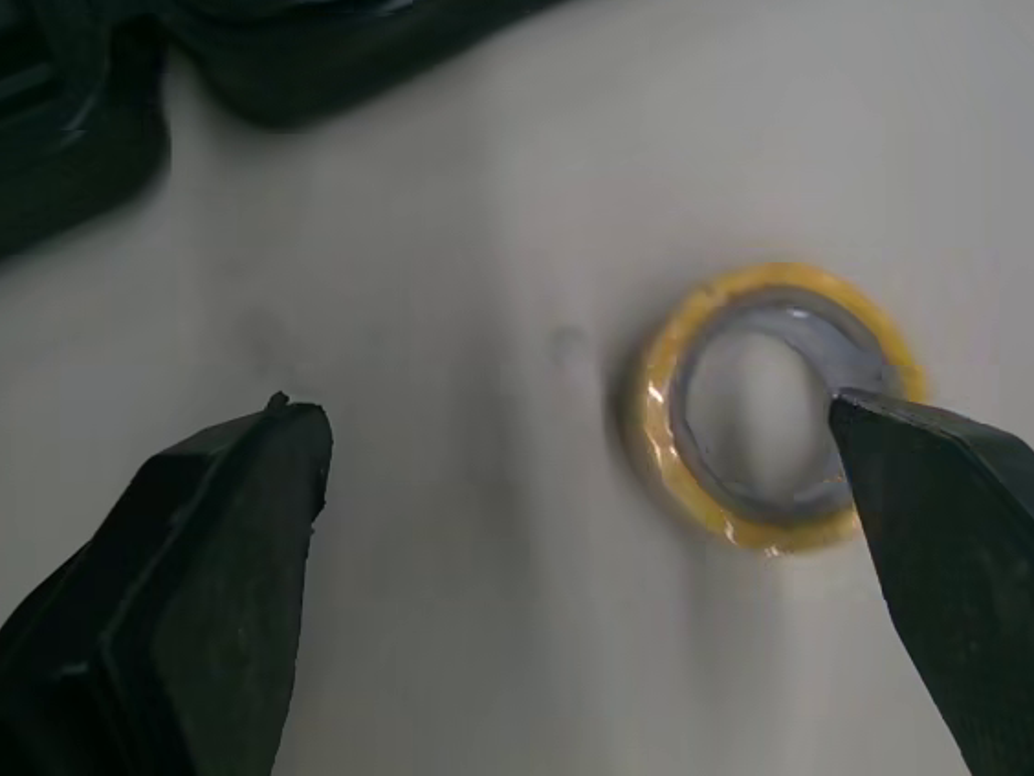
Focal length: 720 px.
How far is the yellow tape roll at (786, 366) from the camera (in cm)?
12.2
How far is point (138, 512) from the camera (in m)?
0.06
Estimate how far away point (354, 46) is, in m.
0.12
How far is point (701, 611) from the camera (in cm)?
12.1
